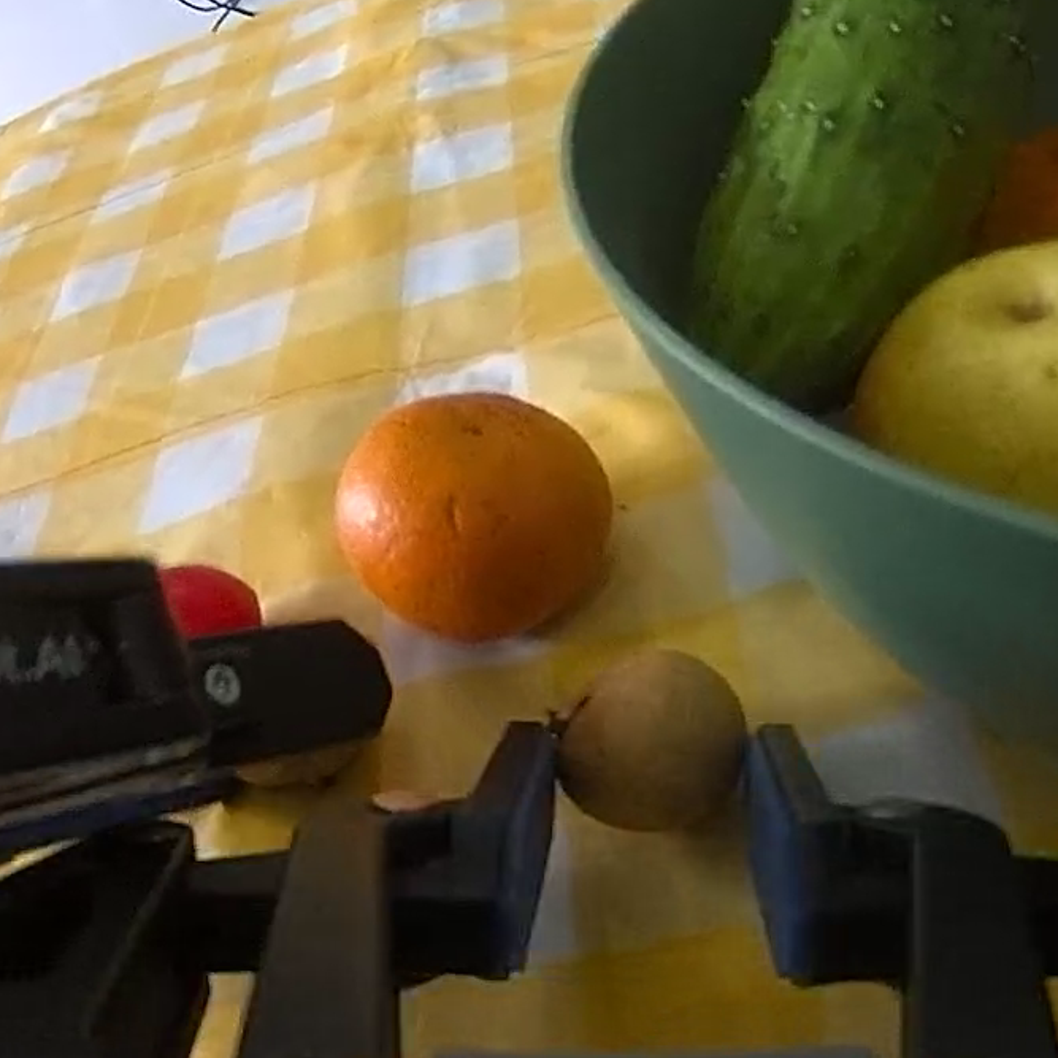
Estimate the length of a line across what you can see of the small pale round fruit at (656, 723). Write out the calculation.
True span ~ 2.3 cm
Edges: (632, 831), (673, 651)
Span in pixels = sqrt((673 - 632)**2 + (831 - 651)**2) = 185 px
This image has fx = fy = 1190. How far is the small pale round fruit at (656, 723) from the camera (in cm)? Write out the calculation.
Depth = focal length * true span / span in pixels = 1190 * 2.3 / 185 = 14.8 cm
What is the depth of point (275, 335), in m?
0.29
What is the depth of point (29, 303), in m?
0.35
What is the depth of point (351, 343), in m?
0.28
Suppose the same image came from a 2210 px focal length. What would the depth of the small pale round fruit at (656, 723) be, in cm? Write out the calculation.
Depth = focal length * true span / span in pixels = 2210 * 2.3 / 185 = 27.5 cm
